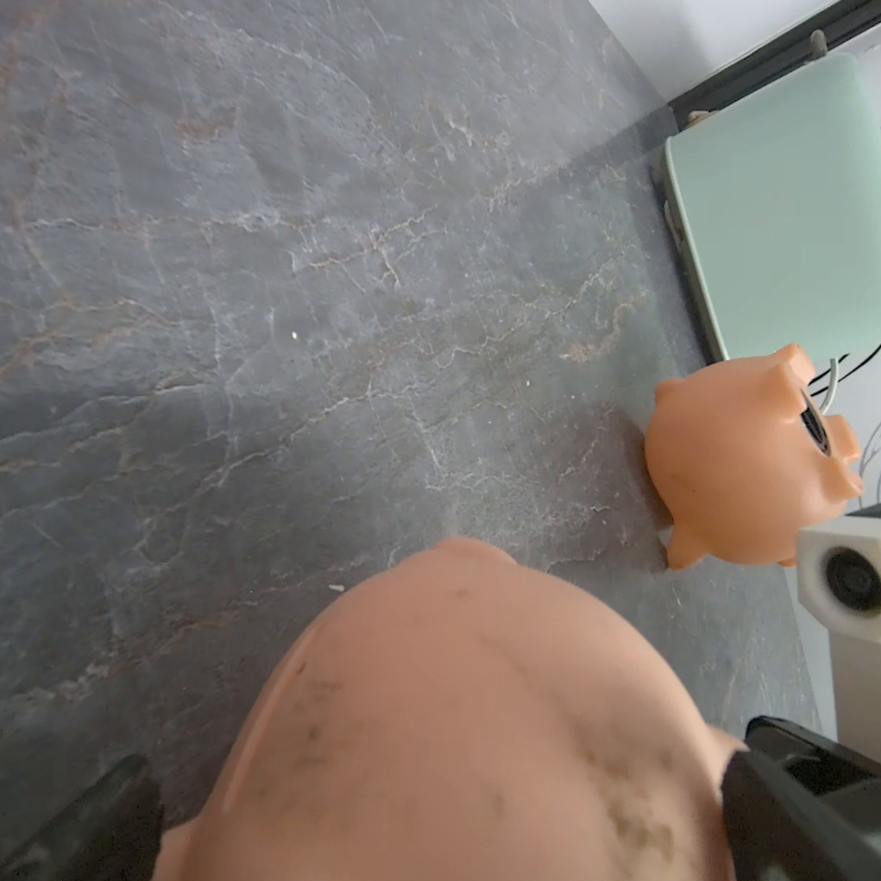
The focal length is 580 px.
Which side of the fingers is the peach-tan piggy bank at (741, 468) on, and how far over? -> right 167 millimeters
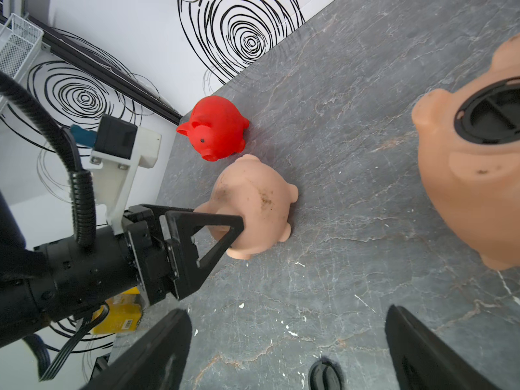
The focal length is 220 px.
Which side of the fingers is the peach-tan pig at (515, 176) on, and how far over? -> right 99 millimeters
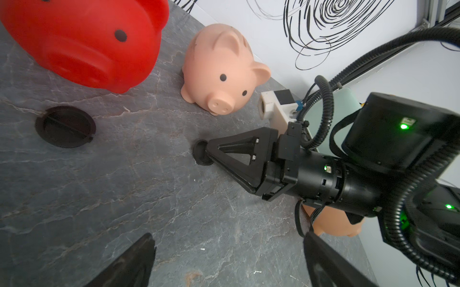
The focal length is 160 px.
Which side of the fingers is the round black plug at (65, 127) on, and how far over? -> left 135 millimeters
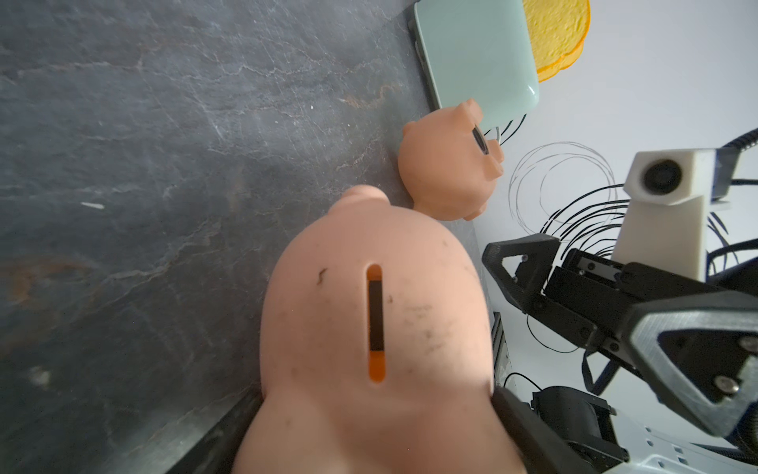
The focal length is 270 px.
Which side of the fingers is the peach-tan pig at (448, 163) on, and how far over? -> right 71 millimeters
